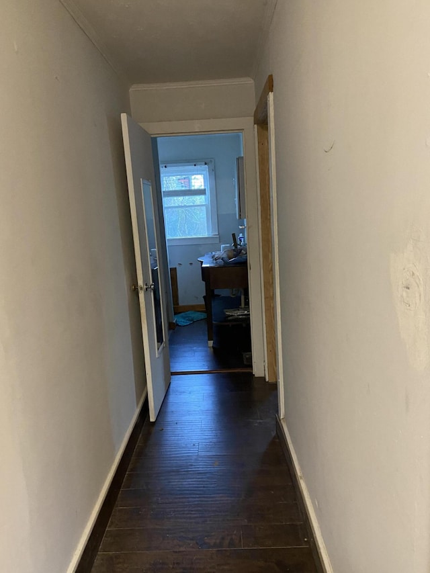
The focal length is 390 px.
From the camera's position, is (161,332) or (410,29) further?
(161,332)

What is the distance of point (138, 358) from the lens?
2.57 meters

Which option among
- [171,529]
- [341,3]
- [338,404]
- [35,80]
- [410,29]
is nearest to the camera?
[410,29]

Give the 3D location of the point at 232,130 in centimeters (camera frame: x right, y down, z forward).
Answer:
(13, -116, 287)

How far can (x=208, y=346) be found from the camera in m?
3.98

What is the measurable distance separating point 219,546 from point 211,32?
248cm

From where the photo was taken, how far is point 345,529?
3.67ft

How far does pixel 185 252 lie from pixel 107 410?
12.4 ft

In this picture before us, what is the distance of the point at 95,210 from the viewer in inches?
74.4

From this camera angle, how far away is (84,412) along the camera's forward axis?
63.1 inches

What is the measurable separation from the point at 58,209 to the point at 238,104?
1.92 m

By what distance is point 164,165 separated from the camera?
17.7 ft

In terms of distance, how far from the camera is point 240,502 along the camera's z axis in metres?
1.82

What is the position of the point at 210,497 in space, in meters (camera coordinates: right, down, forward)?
(-0.02, 1.02, 1.87)

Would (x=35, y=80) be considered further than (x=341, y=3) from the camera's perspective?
Yes

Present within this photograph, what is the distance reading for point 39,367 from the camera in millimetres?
1234

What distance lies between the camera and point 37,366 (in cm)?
122

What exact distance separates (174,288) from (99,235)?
3615mm

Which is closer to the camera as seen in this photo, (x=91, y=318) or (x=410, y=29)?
(x=410, y=29)

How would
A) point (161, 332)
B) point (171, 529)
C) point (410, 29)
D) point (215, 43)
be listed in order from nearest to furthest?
1. point (410, 29)
2. point (171, 529)
3. point (215, 43)
4. point (161, 332)

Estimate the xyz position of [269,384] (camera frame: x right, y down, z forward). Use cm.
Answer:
(43, 77, 302)

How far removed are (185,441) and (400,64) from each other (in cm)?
220

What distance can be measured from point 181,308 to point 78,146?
3.93 m
